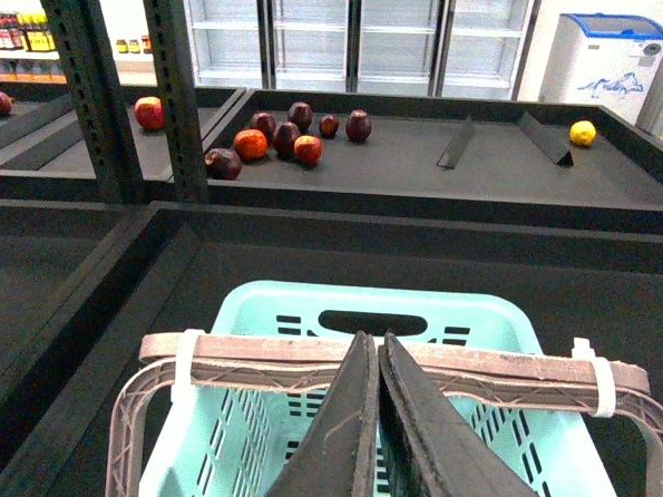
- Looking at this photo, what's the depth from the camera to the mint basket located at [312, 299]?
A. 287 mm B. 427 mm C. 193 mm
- B
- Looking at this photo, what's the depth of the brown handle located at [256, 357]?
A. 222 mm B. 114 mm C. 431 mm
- A
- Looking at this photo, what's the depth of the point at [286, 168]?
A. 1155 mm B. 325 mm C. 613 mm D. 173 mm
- A
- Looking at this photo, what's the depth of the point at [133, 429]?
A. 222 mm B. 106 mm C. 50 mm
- A
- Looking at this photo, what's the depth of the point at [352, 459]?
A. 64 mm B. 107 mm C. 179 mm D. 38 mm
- A
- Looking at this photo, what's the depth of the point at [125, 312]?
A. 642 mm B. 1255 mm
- A
